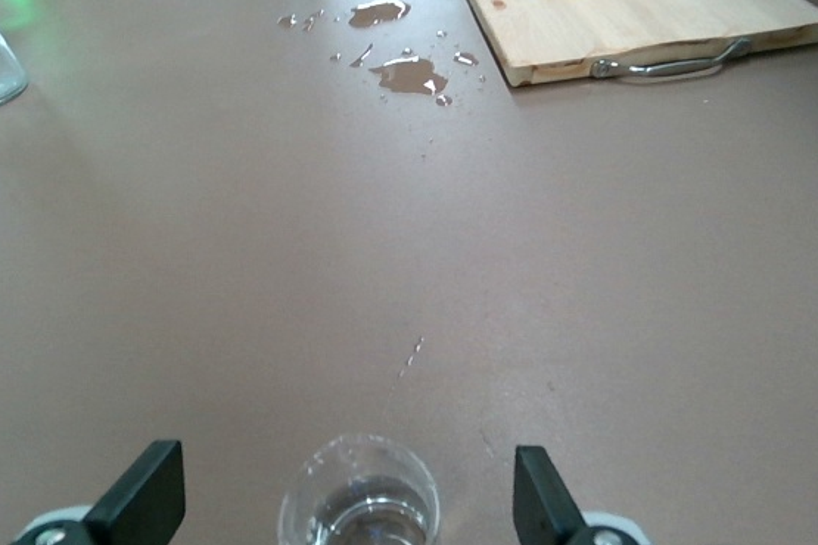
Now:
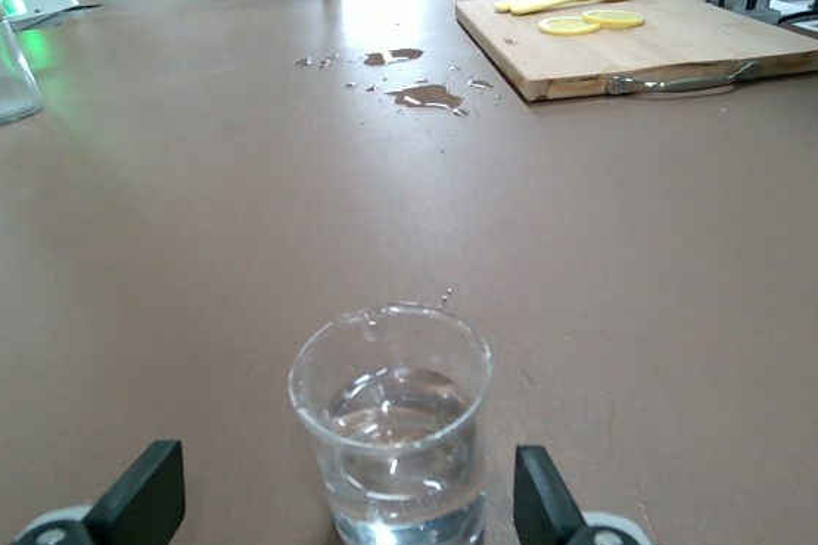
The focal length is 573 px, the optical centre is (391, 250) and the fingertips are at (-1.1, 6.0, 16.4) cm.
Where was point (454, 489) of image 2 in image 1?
out of view
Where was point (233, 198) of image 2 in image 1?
[221, 213]
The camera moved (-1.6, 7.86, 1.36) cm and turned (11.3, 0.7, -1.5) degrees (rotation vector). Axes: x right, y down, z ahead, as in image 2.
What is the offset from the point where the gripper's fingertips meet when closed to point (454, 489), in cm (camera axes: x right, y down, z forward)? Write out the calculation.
Same point in image 1: out of view, so can't triangulate
Estimated depth ~ 14.9 cm
Right of the camera = (x - centre x) * depth / focal length = (454 - 391) * 14.9 / 573 = 1.6 cm
Down from the camera = (y - centre y) * depth / focal length = (489 - 250) * 14.9 / 573 = 6.2 cm
Offset = (right, down, depth) - fingertips = (1.6, 6.2, 14.9) - (-1.1, 6.0, 16.4) = (2.7, 0.2, -1.5) cm
Between the fingers? maybe
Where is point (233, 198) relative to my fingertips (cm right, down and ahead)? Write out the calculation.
Same point in image 1: (221, 213)
Lens distortion: small
Corrected for the turn = (221, 213) rotated by (-11.3, -0.7, 1.5) degrees = (212, 322)
Disparity in y = 322 - 198 = 124 px
Pixels from centre = 322 - 250 = 72 px
Depth = (focal length * move down - pixels from centre * move ahead) / disparity = (573 * 7.86 - 72 * 1.36) / 124 = (4503.78 - 97.92) / 124 = 4405.86 / 124 = 35.5 cm
Right of the camera = (x - centre x) * depth / focal length = (233 - 391) * 35.5 / 573 = -9.8 cm
Down from the camera = (y - centre y) * depth / focal length = (198 - 250) * 35.5 / 573 = -3.2 cm
Offset = (right, down, depth) - fingertips = (-9.8, -3.2, 35.5) - (-1.1, 6.0, 16.4) = (-8.7, -9.2, 19.1) cm
Between the fingers? no
